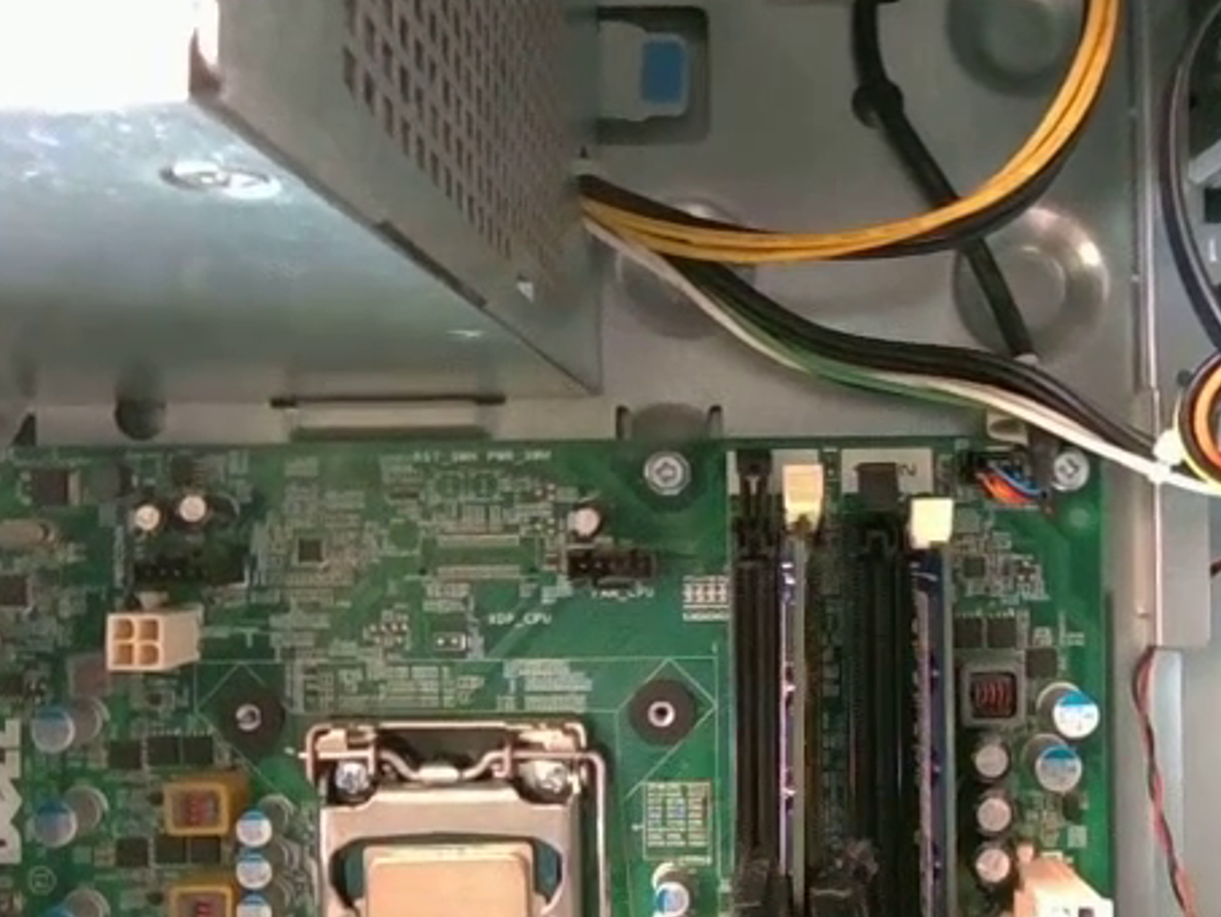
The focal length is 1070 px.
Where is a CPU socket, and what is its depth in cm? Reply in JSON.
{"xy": [442, 904], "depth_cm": 18.6}
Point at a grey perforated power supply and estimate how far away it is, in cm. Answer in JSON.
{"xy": [356, 178], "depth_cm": 7.3}
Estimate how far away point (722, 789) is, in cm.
19.1
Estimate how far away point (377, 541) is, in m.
0.193
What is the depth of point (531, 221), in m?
0.138
